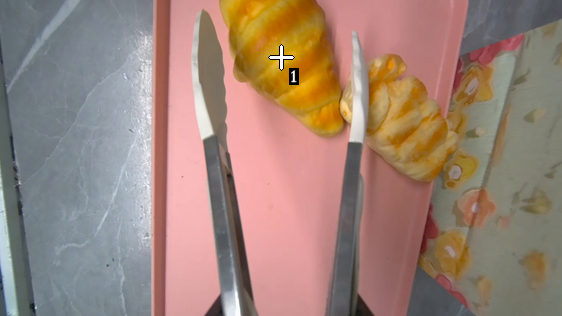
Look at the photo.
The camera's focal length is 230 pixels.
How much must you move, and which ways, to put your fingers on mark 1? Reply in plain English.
Move 0.002 metres left, 0.083 metres up and 0.117 metres forward.
